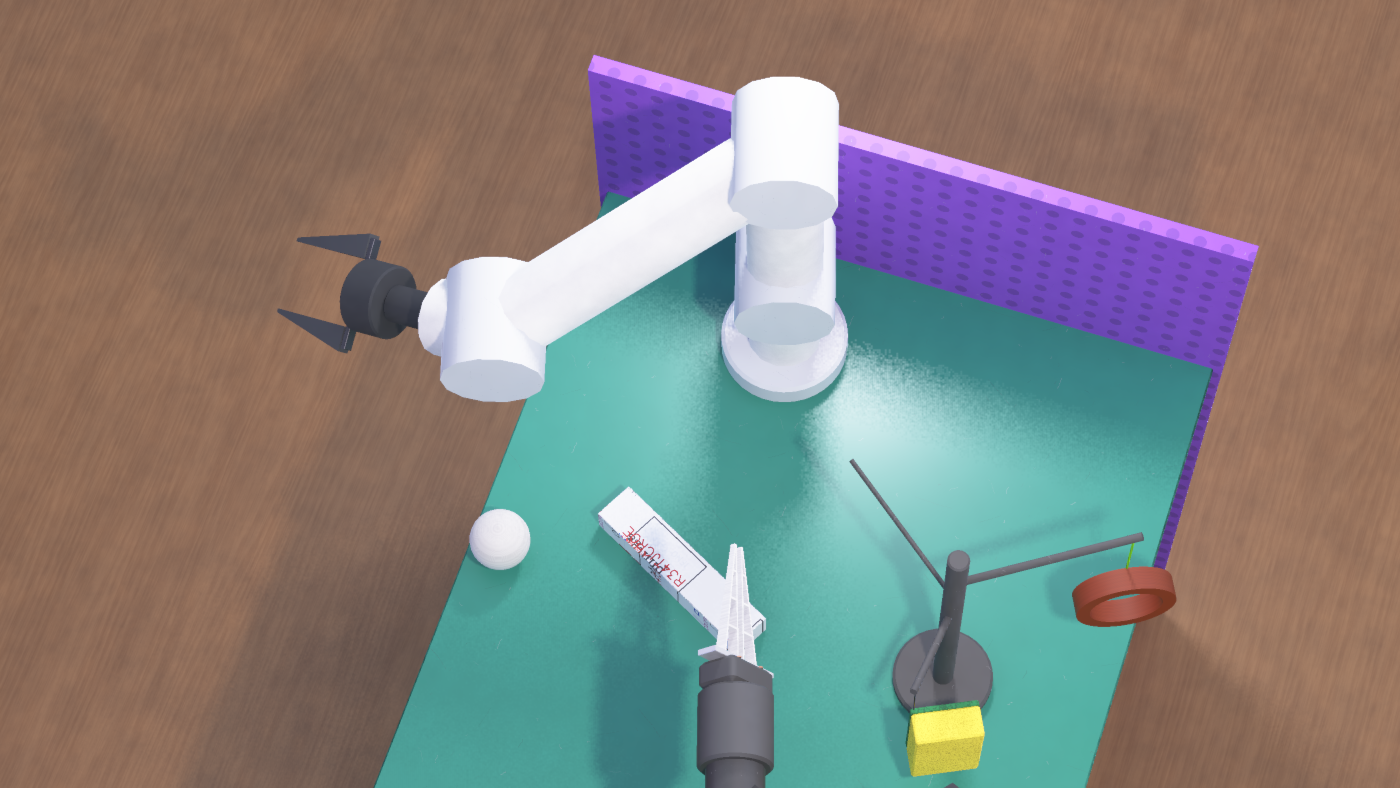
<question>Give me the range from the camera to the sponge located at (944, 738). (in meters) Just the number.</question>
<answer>3.5</answer>
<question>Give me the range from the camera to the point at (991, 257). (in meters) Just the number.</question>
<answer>3.8</answer>
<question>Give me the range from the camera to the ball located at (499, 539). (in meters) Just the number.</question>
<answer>3.7</answer>
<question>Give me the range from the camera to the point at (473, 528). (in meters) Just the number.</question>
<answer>3.8</answer>
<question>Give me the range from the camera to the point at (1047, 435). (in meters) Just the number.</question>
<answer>3.8</answer>
